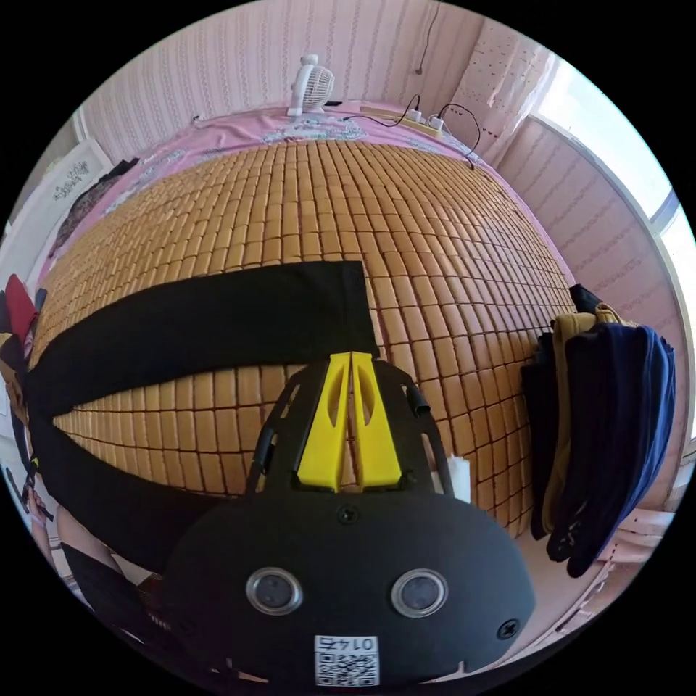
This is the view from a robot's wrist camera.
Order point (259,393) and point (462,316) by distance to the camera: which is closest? point (259,393)
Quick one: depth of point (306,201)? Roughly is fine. 23 centimetres
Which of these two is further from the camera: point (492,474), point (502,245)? point (502,245)
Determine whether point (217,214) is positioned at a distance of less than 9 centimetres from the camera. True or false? false
